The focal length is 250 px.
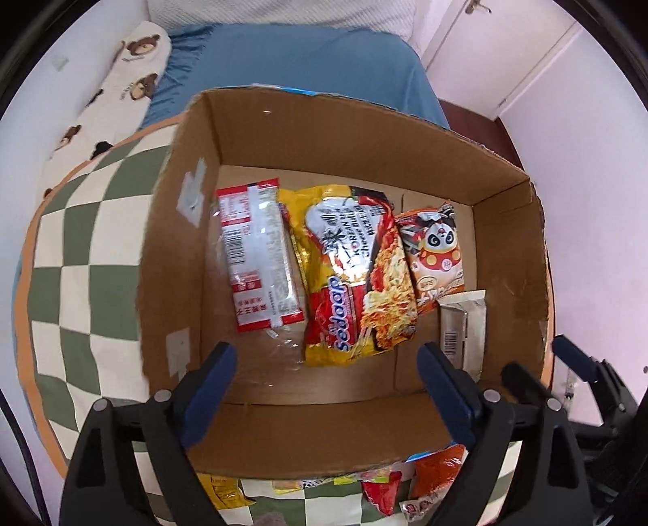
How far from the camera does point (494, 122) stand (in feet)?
5.177

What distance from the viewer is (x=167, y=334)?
5.39 inches

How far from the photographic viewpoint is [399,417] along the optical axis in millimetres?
192

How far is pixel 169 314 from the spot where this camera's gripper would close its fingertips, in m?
0.106

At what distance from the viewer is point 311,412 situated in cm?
20.8

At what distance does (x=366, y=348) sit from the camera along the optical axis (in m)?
0.217

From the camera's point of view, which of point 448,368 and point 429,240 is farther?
point 429,240

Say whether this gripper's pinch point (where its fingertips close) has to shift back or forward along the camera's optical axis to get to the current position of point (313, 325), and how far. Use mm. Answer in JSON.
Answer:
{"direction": "forward", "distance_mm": 84}

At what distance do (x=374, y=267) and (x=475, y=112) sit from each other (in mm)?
2335

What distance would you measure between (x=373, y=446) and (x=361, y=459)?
19 mm

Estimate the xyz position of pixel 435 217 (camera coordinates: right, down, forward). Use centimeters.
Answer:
(11.3, -5.7, 23.4)

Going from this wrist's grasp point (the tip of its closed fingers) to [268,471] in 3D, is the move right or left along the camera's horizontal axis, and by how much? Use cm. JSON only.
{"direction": "left", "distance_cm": 3.4}

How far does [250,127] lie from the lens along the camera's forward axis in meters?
0.171

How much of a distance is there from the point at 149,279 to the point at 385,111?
0.196m

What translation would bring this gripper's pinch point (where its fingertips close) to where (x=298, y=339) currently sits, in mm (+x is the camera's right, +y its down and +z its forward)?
(-25, 29, 100)

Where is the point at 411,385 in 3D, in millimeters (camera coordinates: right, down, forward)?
(97, 127, 248)

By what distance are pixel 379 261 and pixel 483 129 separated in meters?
2.156

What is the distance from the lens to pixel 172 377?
0.451 ft

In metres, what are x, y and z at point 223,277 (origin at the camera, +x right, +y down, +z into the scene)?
(-0.094, 0.005, 0.216)

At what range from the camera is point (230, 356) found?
0.099 meters

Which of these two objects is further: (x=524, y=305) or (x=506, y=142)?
(x=506, y=142)

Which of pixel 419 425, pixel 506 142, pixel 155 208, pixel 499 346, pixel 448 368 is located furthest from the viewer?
pixel 506 142

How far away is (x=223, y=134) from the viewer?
17.6 cm

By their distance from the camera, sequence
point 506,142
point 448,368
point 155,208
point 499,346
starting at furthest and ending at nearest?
point 506,142 → point 499,346 → point 155,208 → point 448,368

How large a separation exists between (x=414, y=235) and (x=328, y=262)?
0.092 m

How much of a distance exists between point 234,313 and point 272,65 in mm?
1002
